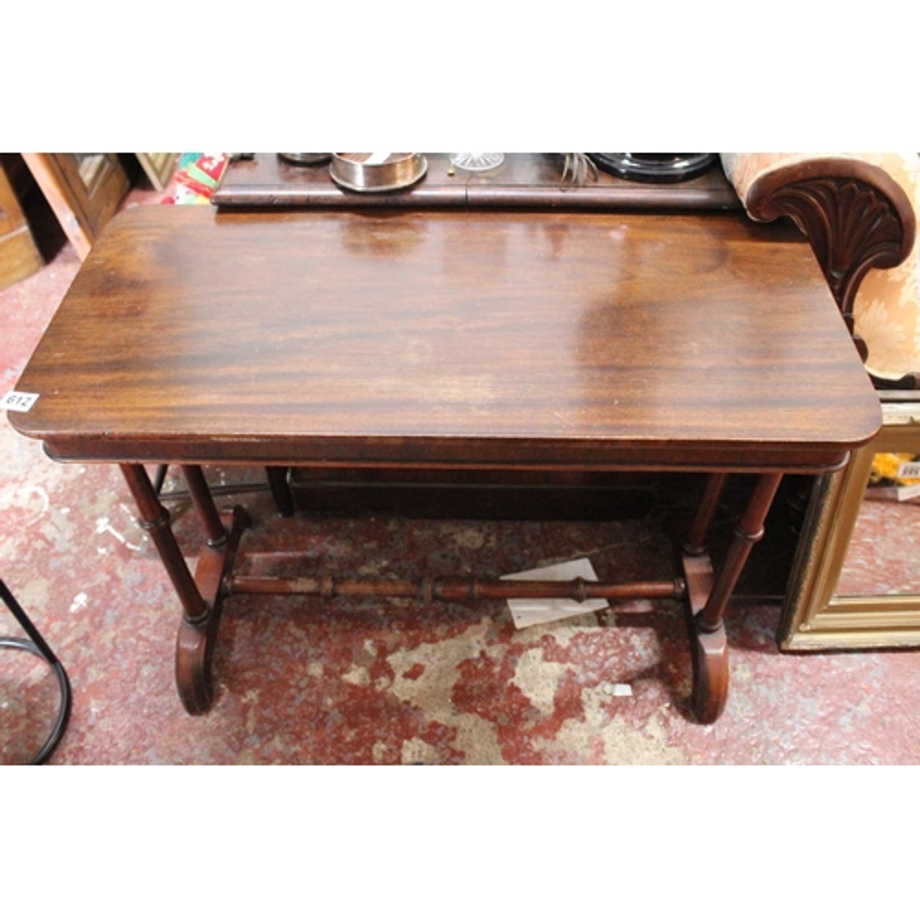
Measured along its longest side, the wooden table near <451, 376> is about 1.0 metres.
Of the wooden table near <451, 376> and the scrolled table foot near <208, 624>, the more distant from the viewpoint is the scrolled table foot.
